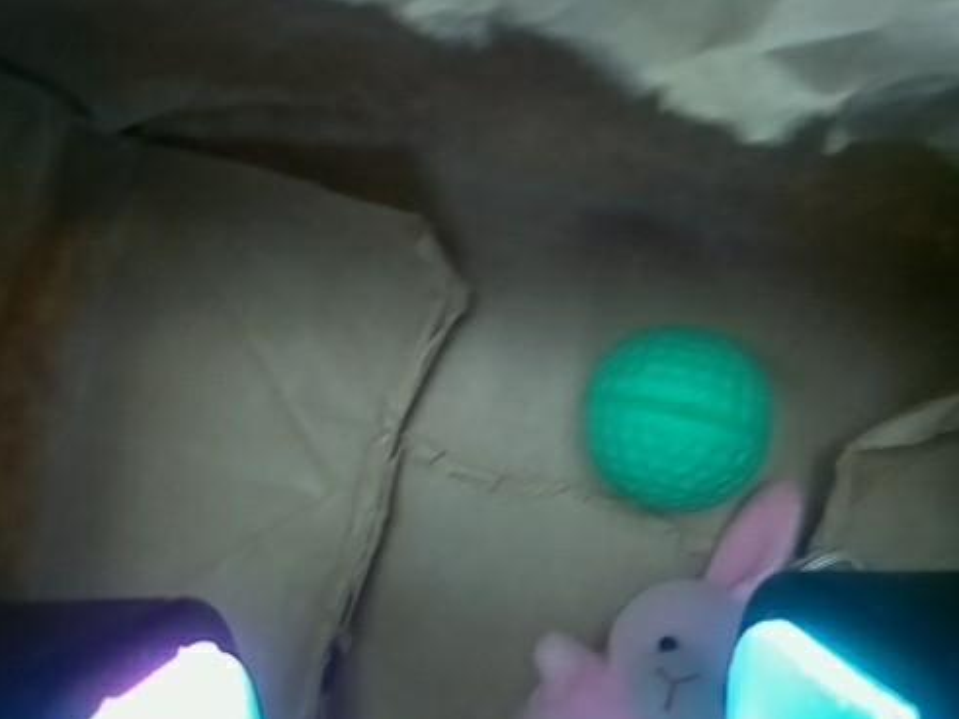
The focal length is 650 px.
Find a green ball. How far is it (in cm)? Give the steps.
Pixel: (680, 407)
Edges: (586, 420), (770, 420)
Apparent span = 770 − 586 = 184 px
Real span ≈ 3.4 cm
Depth = focal length × real span ÷ apparent span = 650 × 3.4 ÷ 184 = 12.0 cm
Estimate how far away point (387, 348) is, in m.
0.15
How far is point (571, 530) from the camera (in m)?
0.15
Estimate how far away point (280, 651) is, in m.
0.15
